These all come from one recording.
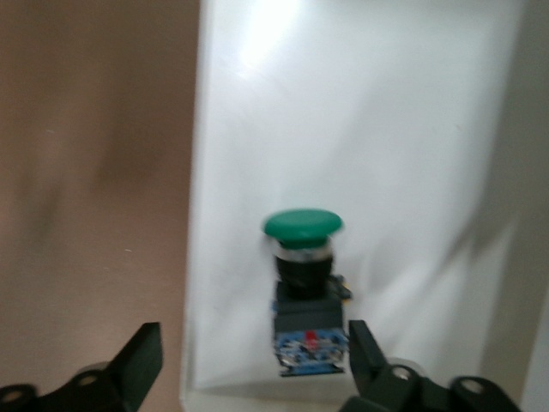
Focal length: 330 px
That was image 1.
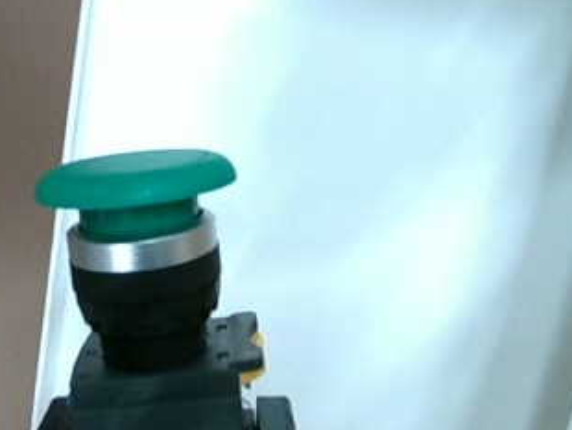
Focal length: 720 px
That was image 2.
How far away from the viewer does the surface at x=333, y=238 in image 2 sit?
29.8 centimetres

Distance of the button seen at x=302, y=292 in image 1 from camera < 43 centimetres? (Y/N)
Y

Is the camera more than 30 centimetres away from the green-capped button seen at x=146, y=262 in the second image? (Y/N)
N

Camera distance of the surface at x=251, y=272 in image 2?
29.8 centimetres

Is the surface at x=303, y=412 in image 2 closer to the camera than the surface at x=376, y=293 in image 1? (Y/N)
N

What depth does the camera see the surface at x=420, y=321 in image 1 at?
23.0 centimetres

